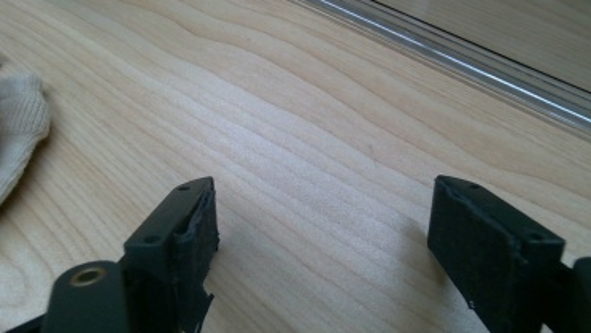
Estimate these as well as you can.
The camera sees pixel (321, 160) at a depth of 12.2 centimeters.
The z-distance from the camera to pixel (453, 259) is 7.9 centimeters.
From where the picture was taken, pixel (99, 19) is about 16.4 centimeters away.
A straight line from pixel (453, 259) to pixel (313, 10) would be 13.3 centimeters long.
